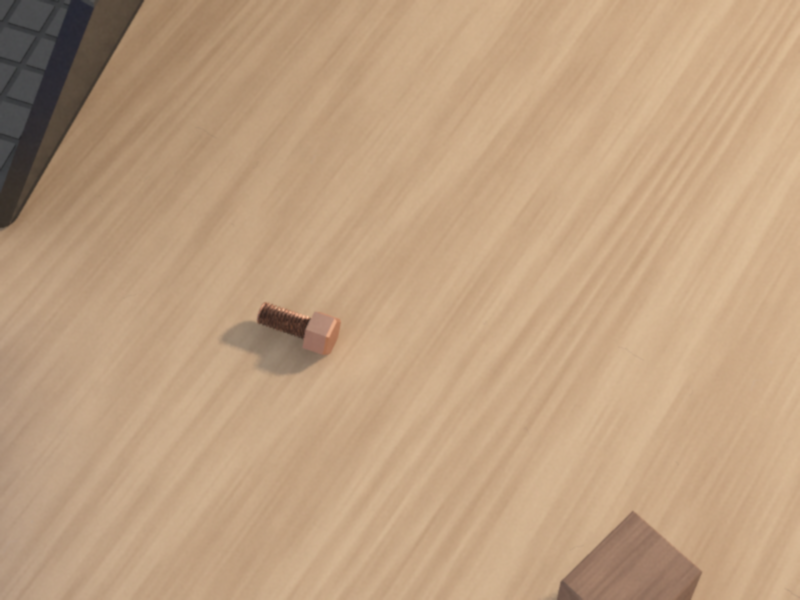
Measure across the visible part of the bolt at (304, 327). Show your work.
Physical size ≈ 3.4 cm
Edges: (258, 312), (337, 338)
Size in the image = √((337 - 258)² + (338 - 312)²) = 83 px
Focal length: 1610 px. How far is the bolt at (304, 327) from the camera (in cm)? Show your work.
Distance = focal length × physical size / size in the image = 1610 × 3.4 / 83 = 66.0 cm
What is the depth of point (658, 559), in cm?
56.1
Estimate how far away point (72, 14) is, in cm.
53.3
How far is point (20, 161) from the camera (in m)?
0.63
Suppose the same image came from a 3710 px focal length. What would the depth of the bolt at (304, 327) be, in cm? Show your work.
Distance = focal length × physical size / size in the image = 3710 × 3.4 / 83 = 152.0 cm
